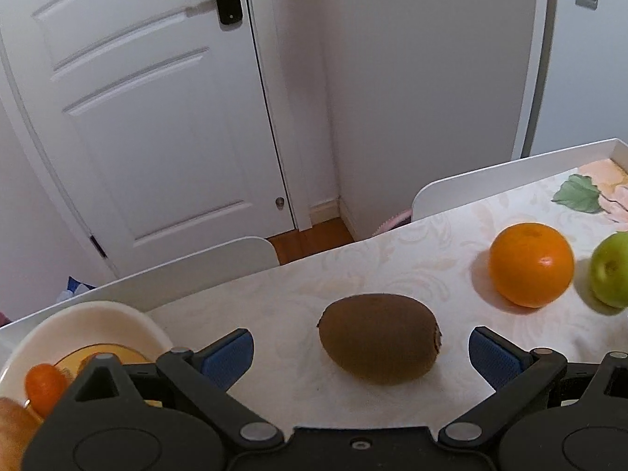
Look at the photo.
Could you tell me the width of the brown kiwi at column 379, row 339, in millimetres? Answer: The brown kiwi at column 379, row 339: about 65 millimetres.
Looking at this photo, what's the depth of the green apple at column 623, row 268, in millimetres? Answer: 180 millimetres.
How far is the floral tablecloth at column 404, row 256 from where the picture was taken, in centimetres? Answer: The depth is 24.8 centimetres.
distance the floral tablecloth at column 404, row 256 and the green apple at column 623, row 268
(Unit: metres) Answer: approx 0.156 metres
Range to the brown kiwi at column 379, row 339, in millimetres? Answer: Depth: 172 millimetres.
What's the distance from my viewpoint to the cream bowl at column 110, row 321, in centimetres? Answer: Maybe 18.6 centimetres.
